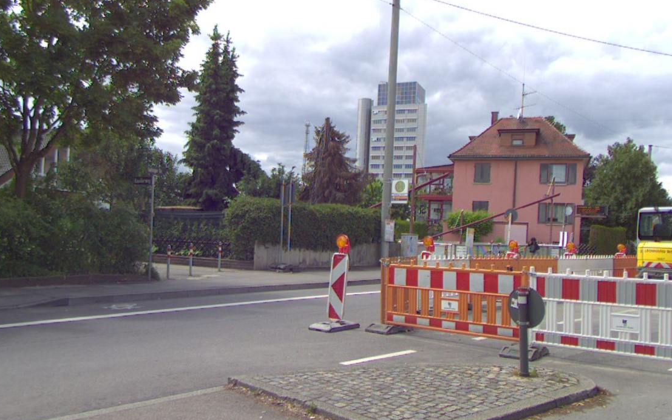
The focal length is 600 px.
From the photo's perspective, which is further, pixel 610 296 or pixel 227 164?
pixel 227 164

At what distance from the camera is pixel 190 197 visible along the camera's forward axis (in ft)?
83.0

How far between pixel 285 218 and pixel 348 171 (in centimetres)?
683

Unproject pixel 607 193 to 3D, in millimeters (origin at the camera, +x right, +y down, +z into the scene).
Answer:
(25274, -1453, 60963)

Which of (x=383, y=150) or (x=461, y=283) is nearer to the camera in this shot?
(x=461, y=283)

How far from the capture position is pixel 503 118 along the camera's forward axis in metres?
52.6

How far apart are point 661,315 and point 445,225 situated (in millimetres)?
29850

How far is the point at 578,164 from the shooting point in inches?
1862

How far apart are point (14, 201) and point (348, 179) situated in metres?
16.6

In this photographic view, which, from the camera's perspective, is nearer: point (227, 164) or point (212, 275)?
point (212, 275)

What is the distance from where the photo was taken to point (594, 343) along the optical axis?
791cm

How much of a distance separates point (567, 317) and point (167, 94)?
32.7 feet

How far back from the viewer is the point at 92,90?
1291 cm

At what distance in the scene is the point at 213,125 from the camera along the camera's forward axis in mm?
25106

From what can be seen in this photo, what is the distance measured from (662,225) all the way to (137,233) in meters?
14.0

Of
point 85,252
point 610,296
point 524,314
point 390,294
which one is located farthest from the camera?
point 85,252

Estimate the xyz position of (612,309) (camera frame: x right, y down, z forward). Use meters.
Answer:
(5.73, 2.02, 13.47)

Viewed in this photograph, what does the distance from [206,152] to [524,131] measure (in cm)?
3157

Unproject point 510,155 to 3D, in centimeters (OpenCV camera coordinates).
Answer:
(1314, -403, 4860)

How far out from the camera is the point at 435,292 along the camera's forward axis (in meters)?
12.2

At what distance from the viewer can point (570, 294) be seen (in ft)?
26.3

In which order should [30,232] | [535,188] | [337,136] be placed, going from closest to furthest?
[30,232]
[337,136]
[535,188]

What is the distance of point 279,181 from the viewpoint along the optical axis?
802 inches
